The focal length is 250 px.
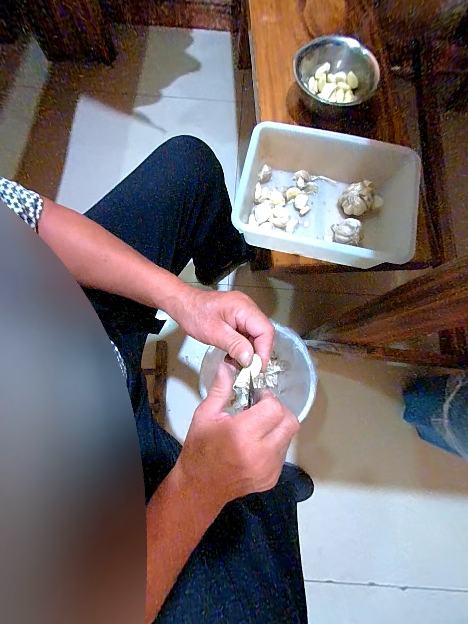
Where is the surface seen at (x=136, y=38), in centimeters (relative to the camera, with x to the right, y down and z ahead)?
(-43.1, -120.4, 110.6)

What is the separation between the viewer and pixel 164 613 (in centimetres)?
29.0

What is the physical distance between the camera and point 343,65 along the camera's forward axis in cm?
50.0

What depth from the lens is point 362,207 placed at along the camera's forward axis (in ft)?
1.40

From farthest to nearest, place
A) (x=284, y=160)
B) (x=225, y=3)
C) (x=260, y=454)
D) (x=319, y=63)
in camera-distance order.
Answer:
(x=225, y=3)
(x=319, y=63)
(x=284, y=160)
(x=260, y=454)

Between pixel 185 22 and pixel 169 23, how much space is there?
0.07m

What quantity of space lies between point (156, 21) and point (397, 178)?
55.43 inches

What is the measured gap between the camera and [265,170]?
1.522ft

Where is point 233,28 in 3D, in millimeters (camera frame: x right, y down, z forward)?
(-2, -1284, 1139)

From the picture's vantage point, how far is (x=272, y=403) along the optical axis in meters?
0.22

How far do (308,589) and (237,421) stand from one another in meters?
0.79

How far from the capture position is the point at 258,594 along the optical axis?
31.9 centimetres

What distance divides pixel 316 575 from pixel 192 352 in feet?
2.27

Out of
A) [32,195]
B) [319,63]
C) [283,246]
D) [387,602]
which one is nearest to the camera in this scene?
[32,195]

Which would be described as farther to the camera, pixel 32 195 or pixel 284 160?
pixel 284 160

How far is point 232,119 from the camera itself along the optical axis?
110.4cm

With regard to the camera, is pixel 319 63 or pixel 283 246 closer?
pixel 283 246

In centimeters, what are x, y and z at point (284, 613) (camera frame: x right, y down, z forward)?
(6.1, 36.5, 30.4)

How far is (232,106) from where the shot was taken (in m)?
1.10

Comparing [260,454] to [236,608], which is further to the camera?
[236,608]

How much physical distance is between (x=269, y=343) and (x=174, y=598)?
13.30 inches

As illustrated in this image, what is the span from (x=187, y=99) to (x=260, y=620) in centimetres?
149.3

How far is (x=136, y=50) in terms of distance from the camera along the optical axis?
3.621 ft
